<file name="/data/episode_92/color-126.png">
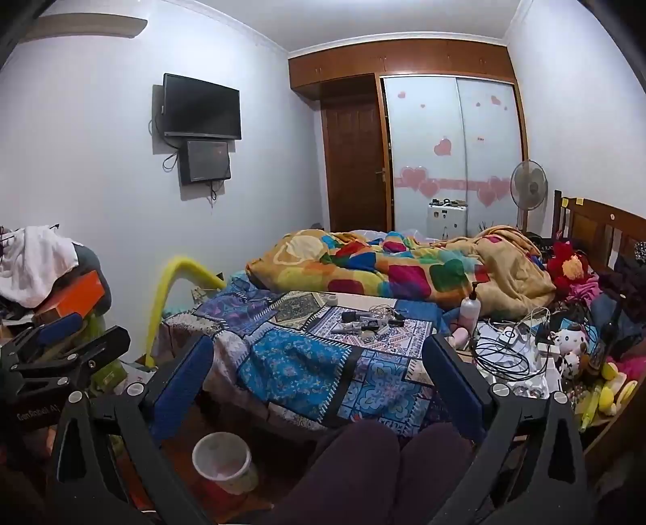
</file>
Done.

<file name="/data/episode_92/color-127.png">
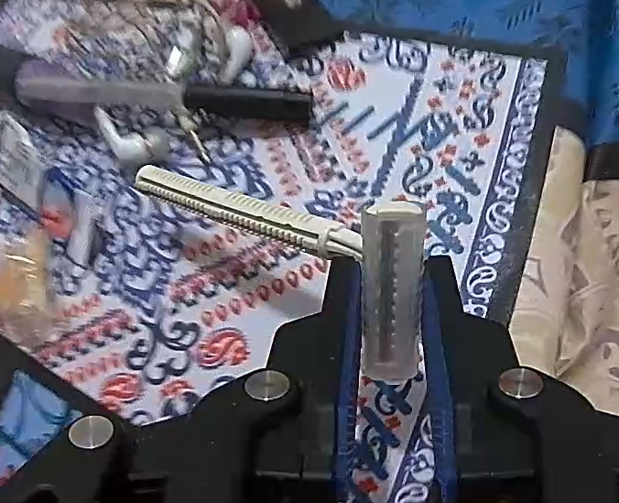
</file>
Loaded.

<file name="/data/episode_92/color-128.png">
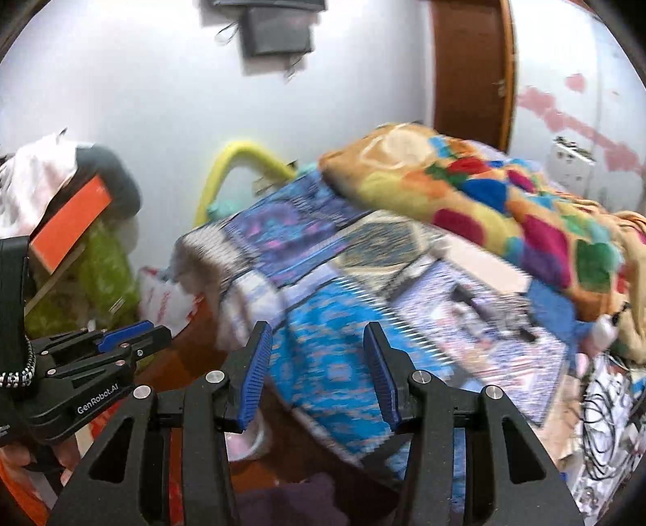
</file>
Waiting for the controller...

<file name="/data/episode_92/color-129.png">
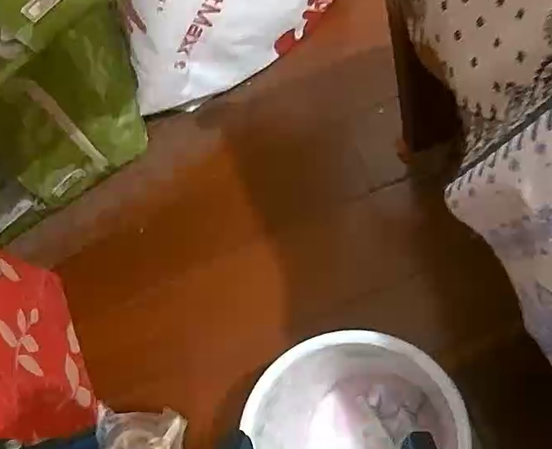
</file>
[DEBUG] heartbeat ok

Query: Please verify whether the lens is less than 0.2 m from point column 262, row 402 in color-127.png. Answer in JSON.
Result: {"result": true}
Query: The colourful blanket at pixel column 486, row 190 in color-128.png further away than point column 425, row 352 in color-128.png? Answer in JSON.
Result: {"result": true}
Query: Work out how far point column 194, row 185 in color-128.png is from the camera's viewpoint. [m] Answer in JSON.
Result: {"result_m": 1.040}
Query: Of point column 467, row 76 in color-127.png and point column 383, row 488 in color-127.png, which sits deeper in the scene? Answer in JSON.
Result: {"result": "point column 467, row 76 in color-127.png"}
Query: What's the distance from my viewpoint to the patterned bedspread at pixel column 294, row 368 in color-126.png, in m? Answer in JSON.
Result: {"result_m": 0.594}
